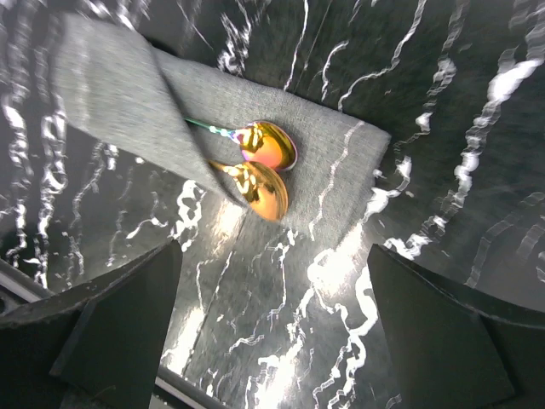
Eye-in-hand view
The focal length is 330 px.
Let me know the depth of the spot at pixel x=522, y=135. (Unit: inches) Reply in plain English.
Seen from the camera, the spot at pixel x=522, y=135 lies at a depth of 8.3 in.
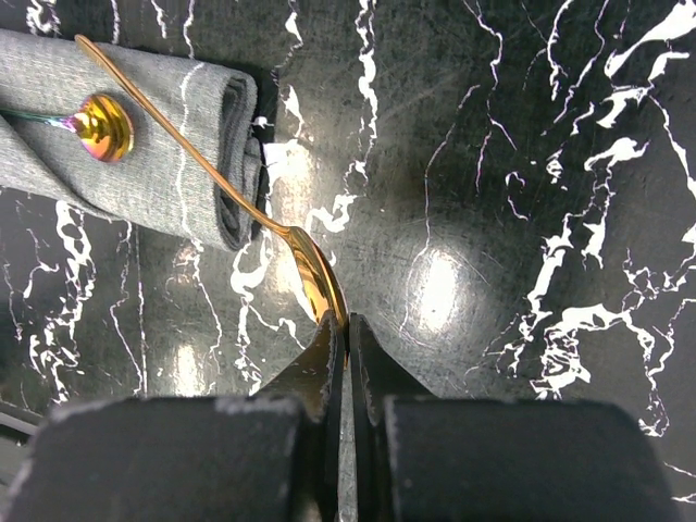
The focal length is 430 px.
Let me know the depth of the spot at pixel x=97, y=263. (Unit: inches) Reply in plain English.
Seen from the camera, the spot at pixel x=97, y=263 lies at a depth of 11.1 in.
